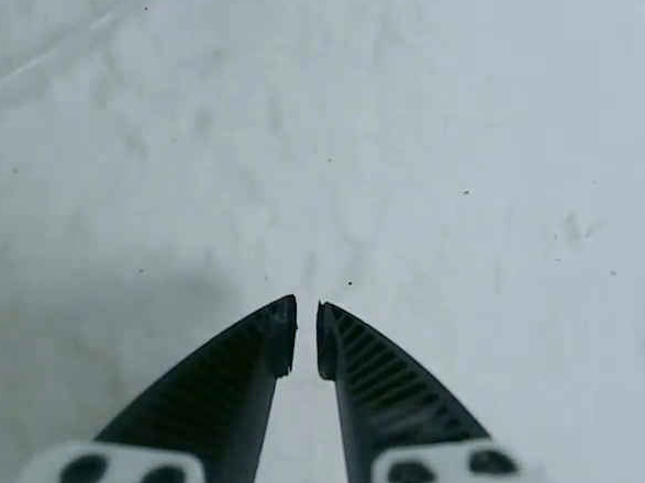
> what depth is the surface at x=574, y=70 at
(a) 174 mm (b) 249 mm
b
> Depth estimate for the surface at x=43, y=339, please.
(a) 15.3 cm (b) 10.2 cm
a
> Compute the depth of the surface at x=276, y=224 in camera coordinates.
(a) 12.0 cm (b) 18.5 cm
b
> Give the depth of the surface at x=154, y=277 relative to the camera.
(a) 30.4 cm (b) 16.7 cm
b
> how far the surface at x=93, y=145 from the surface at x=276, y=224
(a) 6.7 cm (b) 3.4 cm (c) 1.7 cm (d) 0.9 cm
a
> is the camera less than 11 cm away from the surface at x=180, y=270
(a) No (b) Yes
a
